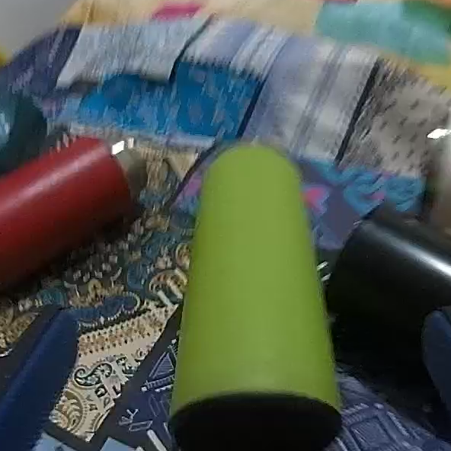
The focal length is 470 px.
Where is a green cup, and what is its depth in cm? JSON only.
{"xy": [255, 390], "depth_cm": 14.1}
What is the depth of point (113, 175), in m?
0.281
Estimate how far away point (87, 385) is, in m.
0.210
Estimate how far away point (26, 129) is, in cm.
33.3
